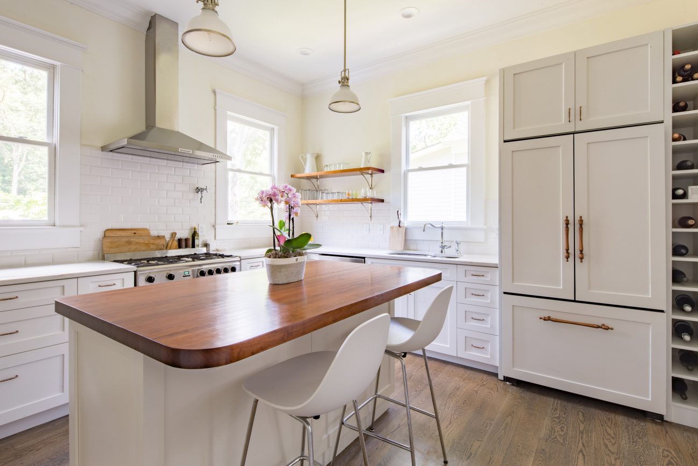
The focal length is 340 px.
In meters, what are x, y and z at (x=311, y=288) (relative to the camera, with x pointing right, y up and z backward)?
(-0.18, -0.26, -1.62)

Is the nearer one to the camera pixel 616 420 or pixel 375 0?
pixel 616 420

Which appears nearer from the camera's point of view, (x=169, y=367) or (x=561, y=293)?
(x=169, y=367)

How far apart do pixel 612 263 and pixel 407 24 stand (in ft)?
9.29

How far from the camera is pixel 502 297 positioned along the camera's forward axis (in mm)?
2770

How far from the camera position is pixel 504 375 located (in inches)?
110

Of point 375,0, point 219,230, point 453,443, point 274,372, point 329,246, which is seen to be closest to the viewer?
point 274,372

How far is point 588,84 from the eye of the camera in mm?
2432

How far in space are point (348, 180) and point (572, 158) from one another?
2714 millimetres

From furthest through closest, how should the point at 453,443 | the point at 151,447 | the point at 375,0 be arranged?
the point at 375,0 → the point at 453,443 → the point at 151,447

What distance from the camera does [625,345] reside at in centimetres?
232

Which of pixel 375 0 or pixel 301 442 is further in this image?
pixel 375 0

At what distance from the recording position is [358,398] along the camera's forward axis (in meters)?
2.06

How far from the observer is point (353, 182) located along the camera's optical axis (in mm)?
4602

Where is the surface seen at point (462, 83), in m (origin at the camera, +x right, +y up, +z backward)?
(1.21, 1.61, -3.68)

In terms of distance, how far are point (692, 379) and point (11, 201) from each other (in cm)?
489

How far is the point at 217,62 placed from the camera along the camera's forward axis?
3.97 m

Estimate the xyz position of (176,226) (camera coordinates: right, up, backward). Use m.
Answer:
(-1.80, 0.07, -3.59)

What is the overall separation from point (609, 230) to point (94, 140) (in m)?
4.14

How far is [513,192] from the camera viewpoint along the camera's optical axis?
2.71 meters

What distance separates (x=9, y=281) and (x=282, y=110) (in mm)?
3582

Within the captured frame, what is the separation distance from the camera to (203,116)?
3854 mm

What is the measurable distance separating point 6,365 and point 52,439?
53cm
